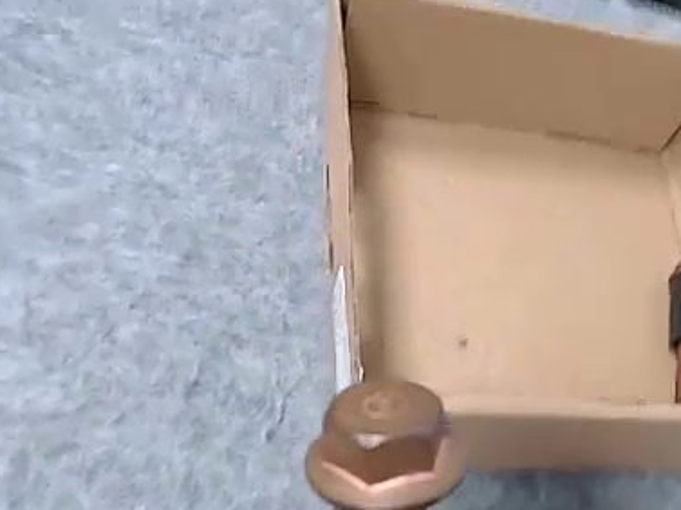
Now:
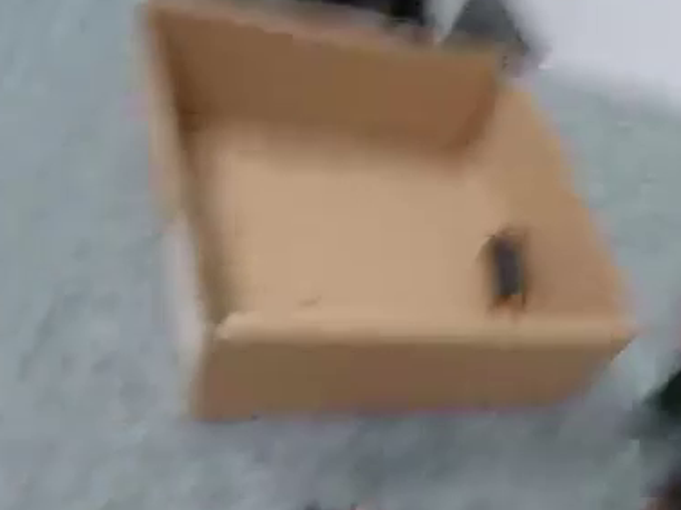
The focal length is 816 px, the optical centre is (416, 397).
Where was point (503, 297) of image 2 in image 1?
[676, 344]
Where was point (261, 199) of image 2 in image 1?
[431, 215]
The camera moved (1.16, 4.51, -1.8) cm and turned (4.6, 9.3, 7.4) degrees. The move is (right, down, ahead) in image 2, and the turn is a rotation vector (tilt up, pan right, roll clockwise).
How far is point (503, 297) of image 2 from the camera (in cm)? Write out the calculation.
Same point in image 1: (676, 344)
Lens distortion: small
Corrected for the turn = (676, 344) rotated by (-4.6, -9.3, -7.4) degrees = (531, 387)
Disparity in y = 387 - 297 = 90 px
Pixels from centre = 387 - 397 = -10 px
Depth = (focal length × move down - pixels from centre × move ahead) / disparity = (816 × 4.51 - (-10) × (-1.8)) / 90 = (3680.16 - 18) / 90 = 3662.16 / 90 = 40.7 cm
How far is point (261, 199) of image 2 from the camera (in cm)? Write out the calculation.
Same point in image 1: (431, 215)
Lens distortion: small
Corrected for the turn = (431, 215) rotated by (-4.6, -9.3, -7.4) degrees = (279, 289)
Disparity in y = 289 - 199 = 90 px
Pixels from centre = 289 - 397 = -108 px
Depth = (focal length × move down - pixels from centre × move ahead) / disparity = (816 × 4.51 - (-108) × (-1.8)) / 90 = (3680.16 - 194.4) / 90 = 3485.76 / 90 = 38.7 cm
